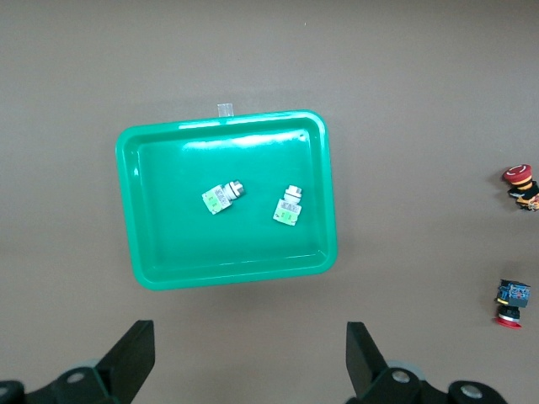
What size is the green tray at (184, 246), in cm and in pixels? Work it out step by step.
True span ≈ 33.1 cm
Opposite edges: (124, 210), (332, 190)
Apparent span = √((332 - 124)² + (210 - 190)²) = 209 px
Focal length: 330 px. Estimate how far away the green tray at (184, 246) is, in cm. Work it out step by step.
Depth = focal length × true span / apparent span = 330 × 33.1 / 209 = 52.3 cm
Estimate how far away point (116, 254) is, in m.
0.551
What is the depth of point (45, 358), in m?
0.565
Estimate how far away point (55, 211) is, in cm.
54.0
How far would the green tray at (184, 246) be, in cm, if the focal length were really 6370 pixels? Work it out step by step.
Depth = focal length × true span / apparent span = 6370 × 33.1 / 209 = 1008.8 cm
